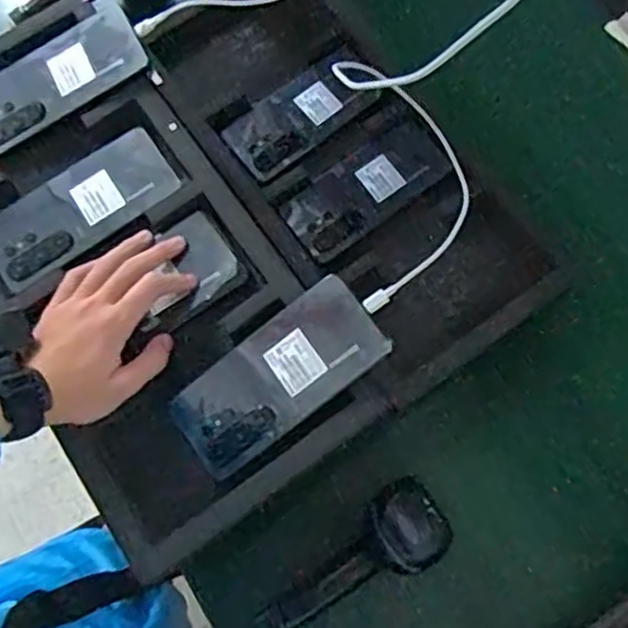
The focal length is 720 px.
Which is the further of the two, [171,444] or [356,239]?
[356,239]

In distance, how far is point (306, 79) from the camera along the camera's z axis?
0.759 metres

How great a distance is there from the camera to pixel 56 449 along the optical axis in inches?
57.59

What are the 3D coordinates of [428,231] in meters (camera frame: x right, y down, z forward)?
(0.110, -0.082, 0.682)

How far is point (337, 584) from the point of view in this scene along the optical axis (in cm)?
60.2

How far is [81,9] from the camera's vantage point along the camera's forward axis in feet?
2.215

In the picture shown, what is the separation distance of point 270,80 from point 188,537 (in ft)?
1.550

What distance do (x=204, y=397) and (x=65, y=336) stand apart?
11.7 centimetres

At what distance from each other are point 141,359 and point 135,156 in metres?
0.196

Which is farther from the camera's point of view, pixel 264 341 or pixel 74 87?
pixel 74 87

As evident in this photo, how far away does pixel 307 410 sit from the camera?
22.10 inches

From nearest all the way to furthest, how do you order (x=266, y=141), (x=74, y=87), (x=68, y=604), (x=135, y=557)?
1. (x=135, y=557)
2. (x=68, y=604)
3. (x=74, y=87)
4. (x=266, y=141)

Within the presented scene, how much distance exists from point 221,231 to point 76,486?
1.038 m

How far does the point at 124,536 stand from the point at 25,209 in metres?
0.302

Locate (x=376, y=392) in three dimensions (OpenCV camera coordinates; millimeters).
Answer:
(49, 59, 561)

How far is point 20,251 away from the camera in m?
0.634

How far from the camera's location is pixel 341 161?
73.2 centimetres

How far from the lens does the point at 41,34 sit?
677mm

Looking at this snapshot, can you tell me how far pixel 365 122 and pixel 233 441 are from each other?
1.191ft

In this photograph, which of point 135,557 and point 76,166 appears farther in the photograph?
point 76,166

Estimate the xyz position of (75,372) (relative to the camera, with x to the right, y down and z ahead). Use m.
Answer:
(-0.178, 0.042, 0.552)

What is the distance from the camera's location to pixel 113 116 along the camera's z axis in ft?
2.139

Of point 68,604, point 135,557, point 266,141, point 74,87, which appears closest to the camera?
point 135,557
